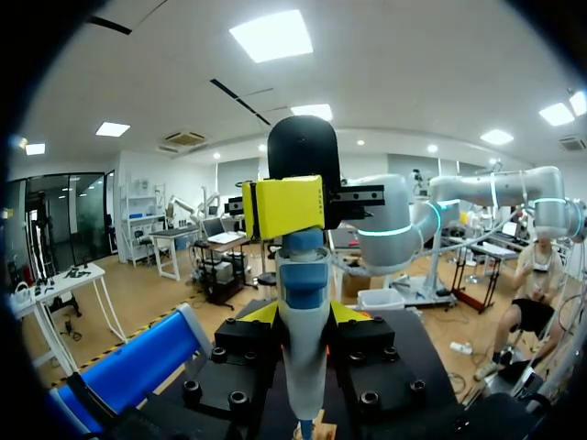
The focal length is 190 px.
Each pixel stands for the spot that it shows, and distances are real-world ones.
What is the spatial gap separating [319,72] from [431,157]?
4.577m

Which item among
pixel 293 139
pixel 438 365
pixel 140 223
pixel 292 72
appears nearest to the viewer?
pixel 293 139

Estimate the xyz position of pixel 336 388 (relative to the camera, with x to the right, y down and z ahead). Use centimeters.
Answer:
(7.9, 37.7, 34.3)

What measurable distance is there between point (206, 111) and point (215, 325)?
290.7 centimetres

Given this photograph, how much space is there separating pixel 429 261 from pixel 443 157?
10.397 feet

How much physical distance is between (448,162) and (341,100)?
432.1cm

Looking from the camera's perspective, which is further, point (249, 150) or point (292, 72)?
point (249, 150)

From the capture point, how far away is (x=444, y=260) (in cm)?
330.7

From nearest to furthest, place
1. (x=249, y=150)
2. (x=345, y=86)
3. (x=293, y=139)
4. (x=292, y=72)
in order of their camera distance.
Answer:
(x=293, y=139) < (x=292, y=72) < (x=345, y=86) < (x=249, y=150)

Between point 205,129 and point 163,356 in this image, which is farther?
point 205,129

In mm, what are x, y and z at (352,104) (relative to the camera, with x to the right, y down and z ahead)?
(748, -1867, 2426)

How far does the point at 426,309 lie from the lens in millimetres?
1761

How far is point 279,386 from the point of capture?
354mm

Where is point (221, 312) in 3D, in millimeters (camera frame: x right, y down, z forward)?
(-894, 913, 1879)

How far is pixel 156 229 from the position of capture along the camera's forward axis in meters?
3.725

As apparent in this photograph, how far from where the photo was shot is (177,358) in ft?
0.615

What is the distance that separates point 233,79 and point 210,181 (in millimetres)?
4765

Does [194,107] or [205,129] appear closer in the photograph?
[194,107]

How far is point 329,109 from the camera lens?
2.531m

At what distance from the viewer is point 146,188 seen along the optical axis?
3382mm

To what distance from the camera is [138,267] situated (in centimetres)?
289.0

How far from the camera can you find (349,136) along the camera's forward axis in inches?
144.99

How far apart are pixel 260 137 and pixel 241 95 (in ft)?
5.469
